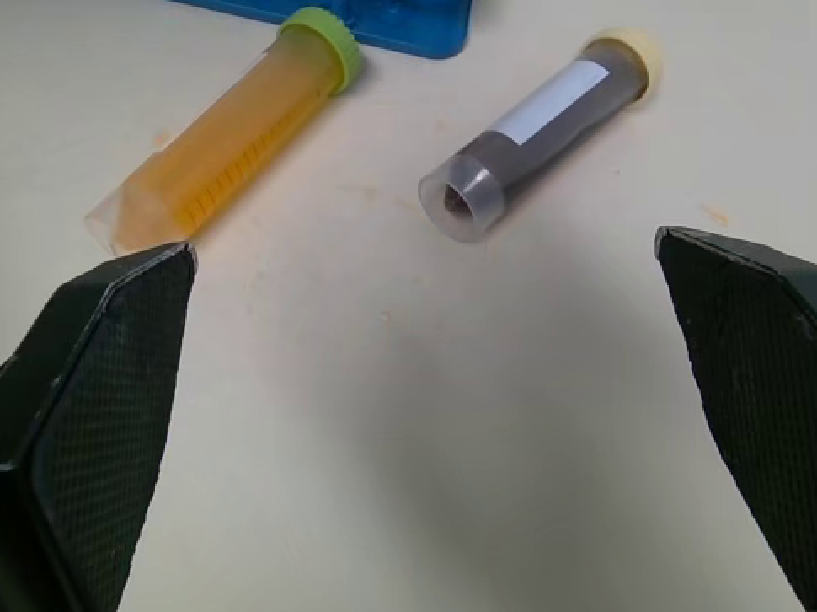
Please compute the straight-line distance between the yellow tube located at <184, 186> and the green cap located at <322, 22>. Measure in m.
0.084 meters
